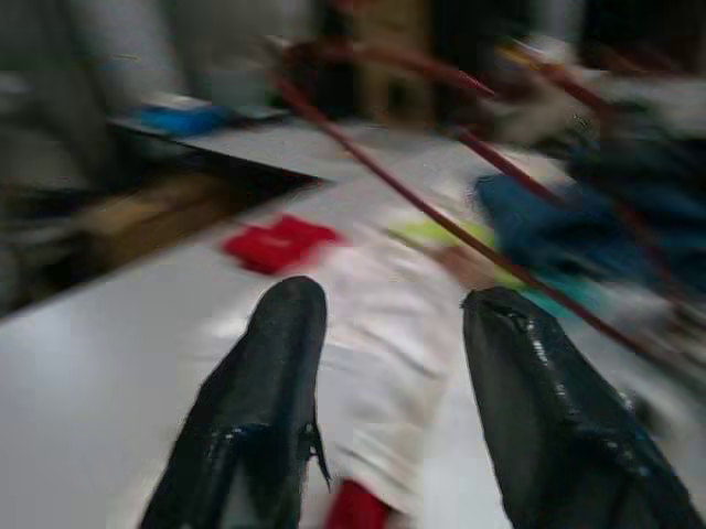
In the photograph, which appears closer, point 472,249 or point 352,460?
point 352,460

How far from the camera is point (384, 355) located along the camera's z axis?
0.326 meters

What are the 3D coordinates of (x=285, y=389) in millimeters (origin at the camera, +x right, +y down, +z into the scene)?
(-10, 18, 64)

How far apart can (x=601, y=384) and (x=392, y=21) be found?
113.7cm

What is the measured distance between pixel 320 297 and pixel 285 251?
21.38 inches

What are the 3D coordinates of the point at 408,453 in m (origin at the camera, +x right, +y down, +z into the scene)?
(0.037, 0.127, 0.302)

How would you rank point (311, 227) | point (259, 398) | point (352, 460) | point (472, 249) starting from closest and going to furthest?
point (259, 398)
point (352, 460)
point (472, 249)
point (311, 227)

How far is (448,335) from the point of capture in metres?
0.337

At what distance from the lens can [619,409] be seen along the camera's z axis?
61 millimetres

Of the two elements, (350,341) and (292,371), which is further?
(350,341)

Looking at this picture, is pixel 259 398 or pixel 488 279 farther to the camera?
pixel 488 279

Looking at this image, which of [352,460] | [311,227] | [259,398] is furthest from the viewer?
[311,227]

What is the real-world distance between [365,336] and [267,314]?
26.0cm

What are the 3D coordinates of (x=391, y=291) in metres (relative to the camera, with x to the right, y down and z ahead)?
(0.030, 0.021, 0.374)

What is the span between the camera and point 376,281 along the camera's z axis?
39.0 cm

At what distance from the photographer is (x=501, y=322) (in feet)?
0.258

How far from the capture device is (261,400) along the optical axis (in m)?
0.061

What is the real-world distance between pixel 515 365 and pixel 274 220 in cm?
71.4

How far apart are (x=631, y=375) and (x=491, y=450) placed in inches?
11.36

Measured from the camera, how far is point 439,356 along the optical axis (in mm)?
331

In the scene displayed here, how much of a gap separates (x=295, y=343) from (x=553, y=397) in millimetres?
39

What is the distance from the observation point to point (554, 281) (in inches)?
15.33

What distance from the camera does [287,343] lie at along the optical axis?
0.235ft
